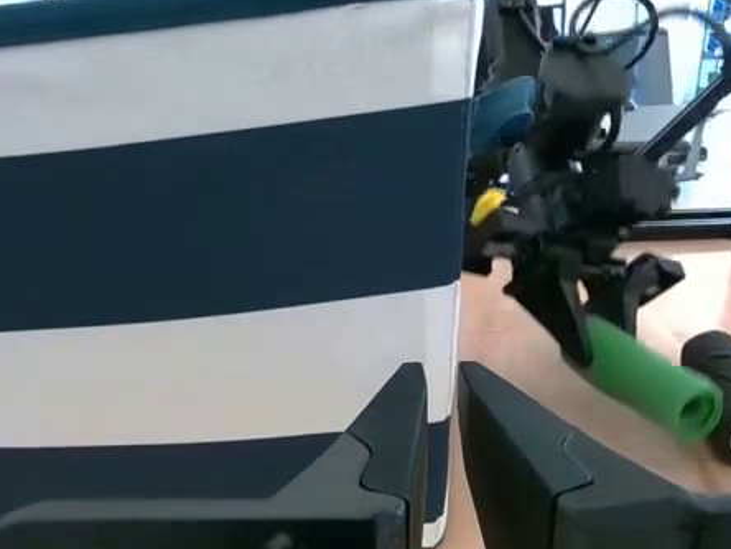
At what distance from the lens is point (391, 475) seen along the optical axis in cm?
6.2

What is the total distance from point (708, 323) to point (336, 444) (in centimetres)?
49.4

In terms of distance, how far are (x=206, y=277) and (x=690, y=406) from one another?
28.1 centimetres

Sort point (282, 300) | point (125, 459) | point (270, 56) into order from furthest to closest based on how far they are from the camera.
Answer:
point (125, 459) → point (282, 300) → point (270, 56)

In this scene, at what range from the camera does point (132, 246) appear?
0.189 m

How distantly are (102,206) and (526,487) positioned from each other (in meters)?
0.165

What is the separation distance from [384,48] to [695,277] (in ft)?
1.703

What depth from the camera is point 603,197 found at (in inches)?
13.66

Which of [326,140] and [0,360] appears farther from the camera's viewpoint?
[0,360]

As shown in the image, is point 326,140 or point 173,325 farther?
point 173,325

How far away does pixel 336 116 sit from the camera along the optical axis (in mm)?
167

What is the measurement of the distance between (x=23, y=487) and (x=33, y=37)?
21.6 cm

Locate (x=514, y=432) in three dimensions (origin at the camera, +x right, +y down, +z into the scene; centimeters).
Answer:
(2.1, 2.2, 7.3)

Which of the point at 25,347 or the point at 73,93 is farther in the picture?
the point at 25,347

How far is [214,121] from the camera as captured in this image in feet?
0.547

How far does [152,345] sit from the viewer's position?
21.1cm

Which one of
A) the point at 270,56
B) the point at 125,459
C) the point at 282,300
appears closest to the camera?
the point at 270,56

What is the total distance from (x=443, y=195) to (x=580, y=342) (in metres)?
0.207

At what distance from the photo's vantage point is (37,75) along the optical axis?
16.0cm

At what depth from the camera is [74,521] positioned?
1.42 inches

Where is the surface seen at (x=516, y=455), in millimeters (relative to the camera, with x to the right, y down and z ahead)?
(20, 24, 70)

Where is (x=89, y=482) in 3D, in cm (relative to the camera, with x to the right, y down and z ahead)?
(-13.2, 10.0, 25.7)

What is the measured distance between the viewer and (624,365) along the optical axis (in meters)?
0.322
